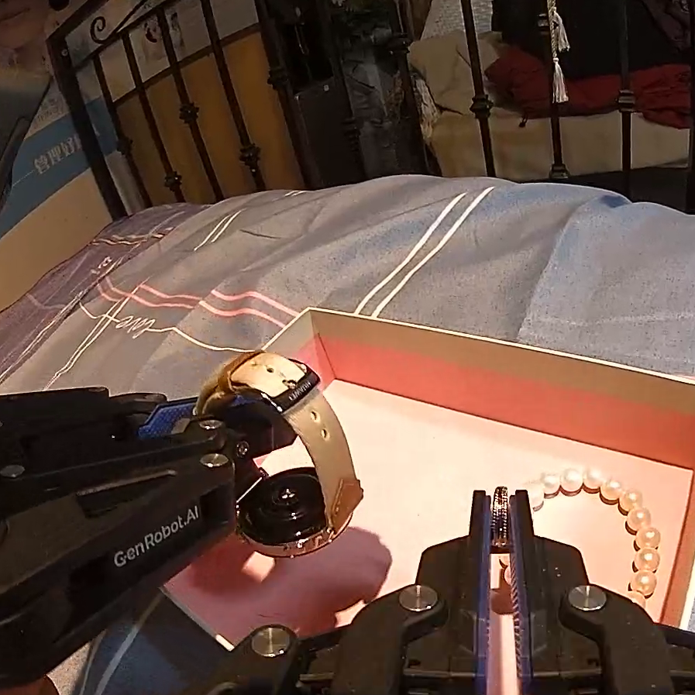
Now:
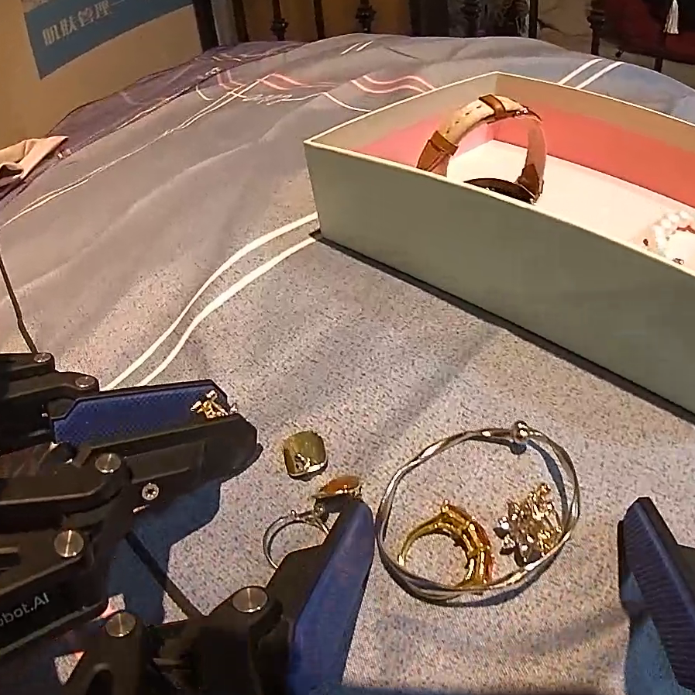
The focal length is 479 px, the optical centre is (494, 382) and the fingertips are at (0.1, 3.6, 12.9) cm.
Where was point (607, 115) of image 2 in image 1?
[447, 352]
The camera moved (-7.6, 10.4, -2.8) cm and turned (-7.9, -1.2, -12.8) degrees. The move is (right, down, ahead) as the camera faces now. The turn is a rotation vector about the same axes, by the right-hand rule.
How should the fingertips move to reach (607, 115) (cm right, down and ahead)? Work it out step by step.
Same point in image 1: (447, 352)
Lens distortion: too large to triangulate
Depth by eye ≈ 23.4 cm
Right of the camera ≈ 6.4 cm
Down from the camera ≈ -15.0 cm
From the fingertips = (right, down, depth) - fingertips = (6.4, -15.0, 23.4) - (0.1, 3.6, 12.9) = (6.3, -18.6, 10.5) cm
Between the fingers? no
